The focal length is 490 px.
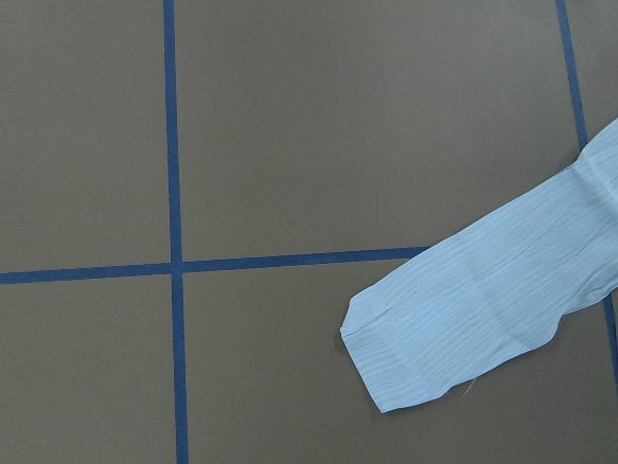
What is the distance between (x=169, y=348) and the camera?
0.429 m

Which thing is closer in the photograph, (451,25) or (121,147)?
(121,147)

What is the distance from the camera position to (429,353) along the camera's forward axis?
0.443 meters

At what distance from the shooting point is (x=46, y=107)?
17.78 inches

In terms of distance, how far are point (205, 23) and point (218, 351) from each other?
0.309 metres

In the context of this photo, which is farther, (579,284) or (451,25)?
(451,25)

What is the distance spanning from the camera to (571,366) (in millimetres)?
454

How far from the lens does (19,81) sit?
0.453 metres

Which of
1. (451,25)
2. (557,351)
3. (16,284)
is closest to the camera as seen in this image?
(16,284)

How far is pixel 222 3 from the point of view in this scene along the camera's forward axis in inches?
18.90

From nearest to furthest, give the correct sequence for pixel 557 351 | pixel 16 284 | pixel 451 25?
pixel 16 284 < pixel 557 351 < pixel 451 25

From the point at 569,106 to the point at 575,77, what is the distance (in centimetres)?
3.2

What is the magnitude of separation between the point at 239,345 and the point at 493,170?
0.292 m

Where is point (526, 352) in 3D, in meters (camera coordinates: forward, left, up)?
(0.450, -0.199, -0.110)

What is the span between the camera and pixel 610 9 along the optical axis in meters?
0.513

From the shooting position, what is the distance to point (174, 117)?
45.9 centimetres

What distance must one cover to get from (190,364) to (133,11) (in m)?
0.336

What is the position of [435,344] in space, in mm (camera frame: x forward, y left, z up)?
(445, -114, -102)

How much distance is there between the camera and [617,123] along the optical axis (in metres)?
0.492

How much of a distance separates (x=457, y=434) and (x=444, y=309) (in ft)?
0.361

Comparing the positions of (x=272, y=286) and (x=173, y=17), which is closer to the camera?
(x=272, y=286)

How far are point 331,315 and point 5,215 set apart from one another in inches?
11.82

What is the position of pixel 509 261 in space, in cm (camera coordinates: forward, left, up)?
(46.2, -18.8, -2.7)
